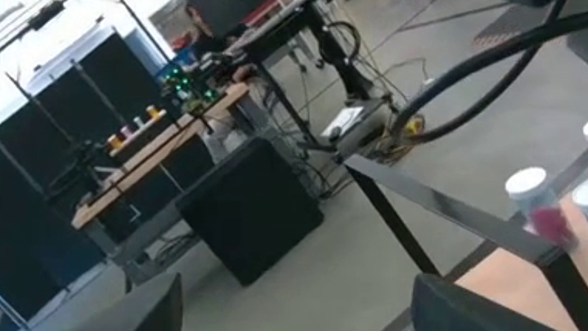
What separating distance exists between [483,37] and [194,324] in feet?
7.759

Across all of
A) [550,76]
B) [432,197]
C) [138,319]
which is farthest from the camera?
[550,76]

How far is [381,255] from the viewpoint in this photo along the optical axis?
81.39 inches

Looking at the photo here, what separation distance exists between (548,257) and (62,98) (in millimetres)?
3429

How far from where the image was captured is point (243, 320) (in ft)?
7.398

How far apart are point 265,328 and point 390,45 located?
2700 mm

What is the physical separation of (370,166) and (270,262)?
7.379 feet

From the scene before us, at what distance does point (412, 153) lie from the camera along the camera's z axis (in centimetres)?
260.0

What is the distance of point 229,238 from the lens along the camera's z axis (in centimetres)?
244.2

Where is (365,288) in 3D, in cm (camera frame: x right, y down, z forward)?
(27.4, 47.7, 193.3)

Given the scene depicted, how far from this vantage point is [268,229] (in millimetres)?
2505

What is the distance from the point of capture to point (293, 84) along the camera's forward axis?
346.3 cm

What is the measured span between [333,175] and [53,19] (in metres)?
2.054

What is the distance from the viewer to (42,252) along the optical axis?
324.4 centimetres

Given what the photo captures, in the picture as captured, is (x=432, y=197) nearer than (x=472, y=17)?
Yes

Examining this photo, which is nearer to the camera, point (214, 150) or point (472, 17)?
point (214, 150)

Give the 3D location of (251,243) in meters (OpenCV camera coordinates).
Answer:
(-0.216, 0.392, 2.480)

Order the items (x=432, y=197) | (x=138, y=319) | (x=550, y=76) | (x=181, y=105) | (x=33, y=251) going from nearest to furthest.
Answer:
(x=138, y=319), (x=432, y=197), (x=550, y=76), (x=181, y=105), (x=33, y=251)

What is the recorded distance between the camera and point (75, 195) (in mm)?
2937

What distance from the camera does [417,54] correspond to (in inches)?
142.21

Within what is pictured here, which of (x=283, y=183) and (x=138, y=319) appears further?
(x=283, y=183)

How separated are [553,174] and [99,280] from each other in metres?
2.773

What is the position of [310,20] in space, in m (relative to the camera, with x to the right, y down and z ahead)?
(0.081, -0.793, 2.859)
